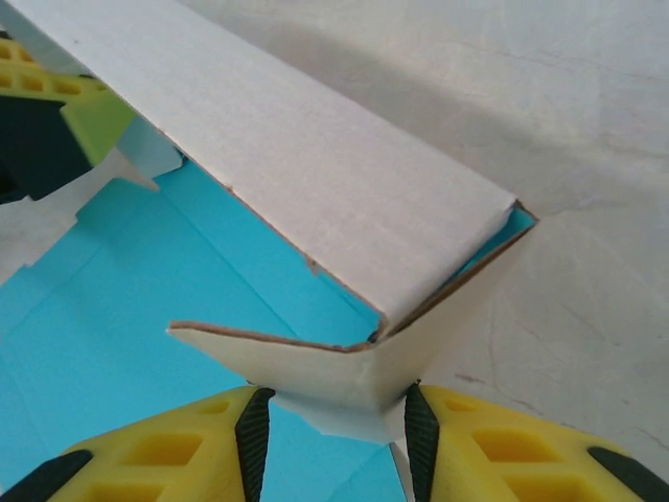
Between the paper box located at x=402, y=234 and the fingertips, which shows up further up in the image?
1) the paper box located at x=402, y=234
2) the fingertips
1)
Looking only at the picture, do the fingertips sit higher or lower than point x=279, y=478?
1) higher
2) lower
1)
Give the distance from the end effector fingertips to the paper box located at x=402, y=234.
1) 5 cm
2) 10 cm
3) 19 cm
1)
